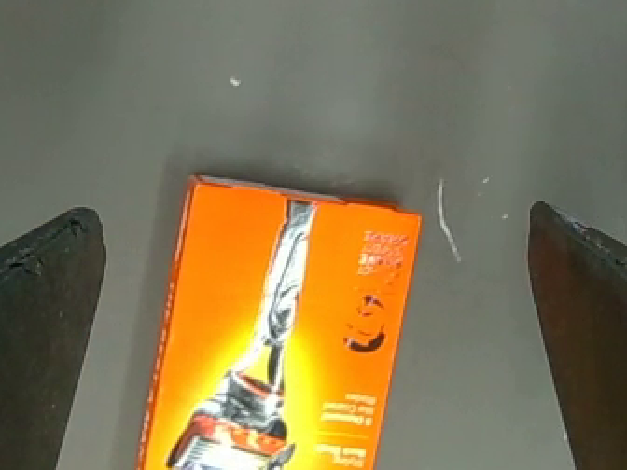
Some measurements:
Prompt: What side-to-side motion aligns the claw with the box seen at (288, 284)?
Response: left: 0.010 metres

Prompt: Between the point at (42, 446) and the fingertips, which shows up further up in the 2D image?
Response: the fingertips

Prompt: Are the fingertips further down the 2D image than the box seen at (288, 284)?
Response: no

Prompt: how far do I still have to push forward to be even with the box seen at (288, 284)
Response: approximately 0.064 metres

